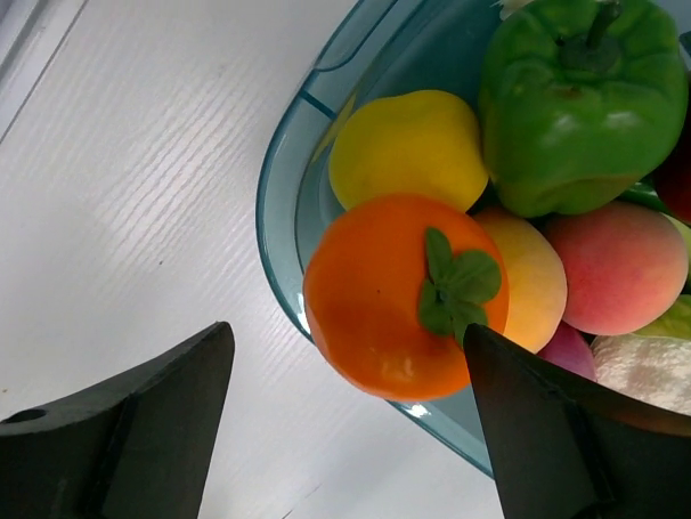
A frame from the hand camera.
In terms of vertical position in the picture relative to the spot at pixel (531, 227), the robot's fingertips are further down.
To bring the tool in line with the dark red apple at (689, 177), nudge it right.
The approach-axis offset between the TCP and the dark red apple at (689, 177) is 7.2 cm.
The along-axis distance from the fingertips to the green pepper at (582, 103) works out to 6.3 cm.
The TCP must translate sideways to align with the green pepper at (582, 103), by 7.9 cm right.
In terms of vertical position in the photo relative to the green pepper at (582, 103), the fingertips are further down.
